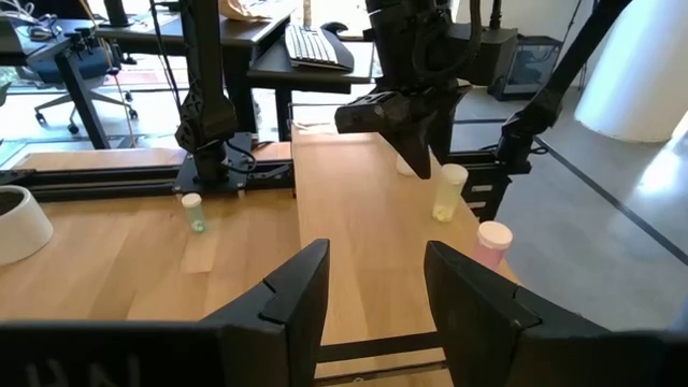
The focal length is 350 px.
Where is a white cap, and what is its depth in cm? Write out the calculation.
Pixel: (496, 235)
Opposite edges: (477, 235), (512, 235)
Size in pixels = 512 - 477 = 35 px
Physical size: about 2.7 cm
Distance = focal length * physical size / size in pixels = 350 * 2.7 / 35 = 27.0 cm
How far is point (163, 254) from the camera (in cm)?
52.1
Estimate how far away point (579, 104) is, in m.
3.080
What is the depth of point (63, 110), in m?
2.676
